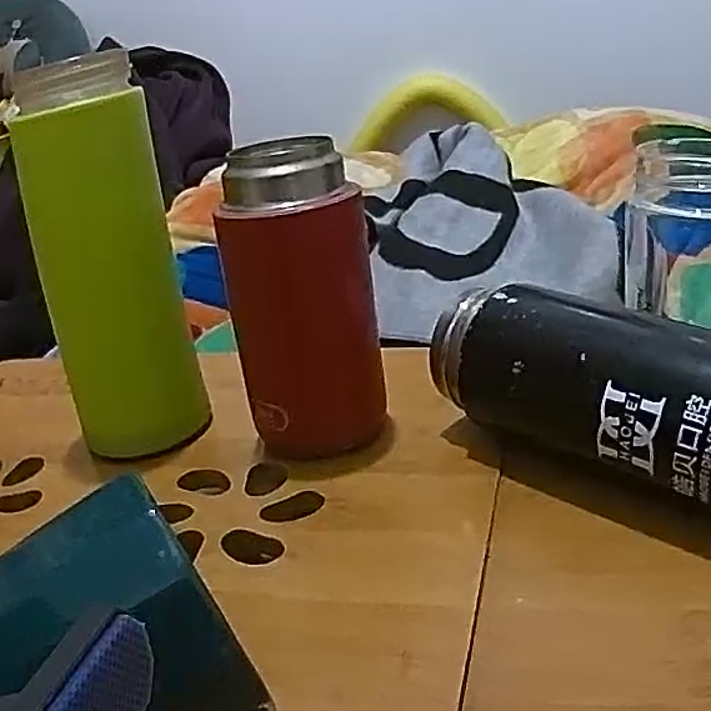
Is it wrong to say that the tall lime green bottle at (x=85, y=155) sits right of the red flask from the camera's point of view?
yes

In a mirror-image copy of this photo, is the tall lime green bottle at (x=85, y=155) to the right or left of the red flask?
right

